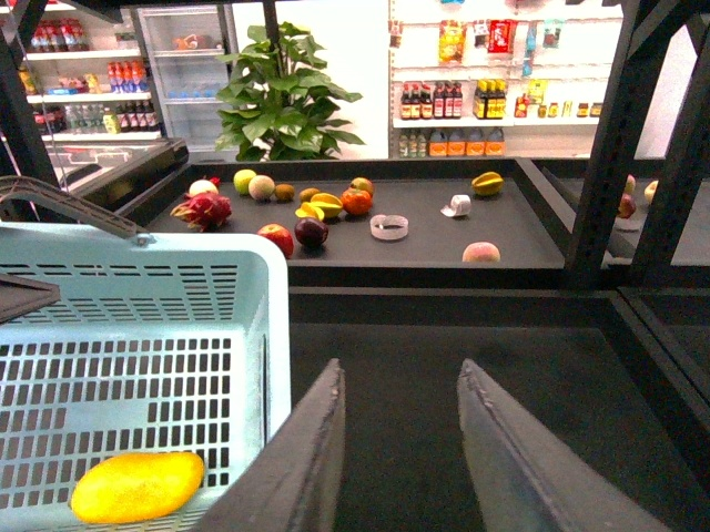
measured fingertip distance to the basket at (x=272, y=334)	0.297 meters
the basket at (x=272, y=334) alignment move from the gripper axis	0.081 meters left / 0.171 meters down
